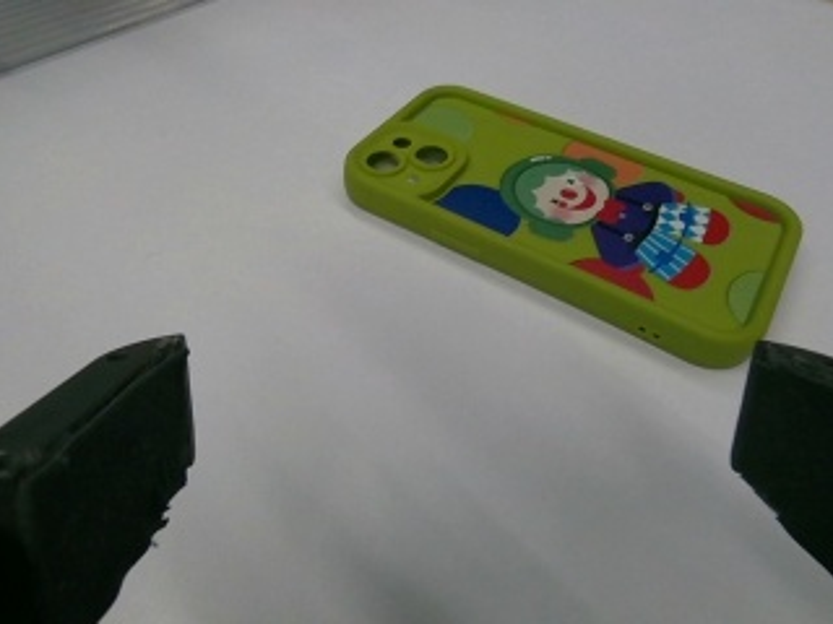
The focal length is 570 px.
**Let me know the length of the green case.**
about 150 mm

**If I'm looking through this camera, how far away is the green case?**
about 186 mm

